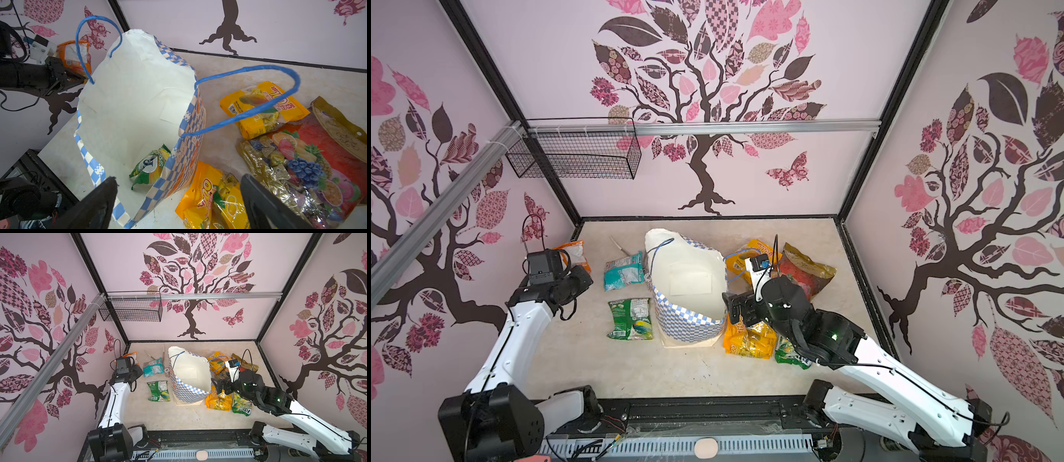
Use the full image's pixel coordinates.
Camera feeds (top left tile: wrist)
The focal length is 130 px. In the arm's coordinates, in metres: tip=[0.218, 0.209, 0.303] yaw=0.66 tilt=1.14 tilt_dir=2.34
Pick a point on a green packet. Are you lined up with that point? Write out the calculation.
Green packet: pixel (152, 168)
Spot straight below the gripper: (202, 203)
Error right in the picture ≈ -0.099 m
Error up in the picture ≈ 0.059 m
Picture right, in the arm's axes = (cos(yaw), sin(yaw)) = (cos(0.66), sin(0.66)) = (0.790, 0.613)
Picture up, in the arm's axes = (-sin(yaw), cos(yaw)) = (-0.613, 0.790)
Move = error right × picture right + error up × picture up = -0.099 × (0.790, 0.613) + 0.059 × (-0.613, 0.790) = (-0.114, -0.014) m
Target = tip + move = (0.218, 0.209) + (-0.114, -0.014) = (0.104, 0.195) m
Distance to move = √((-0.114)² + (-0.014)²) = 0.115 m
Lined up (within 0.02 m)? 0.115 ≥ 0.02, so no
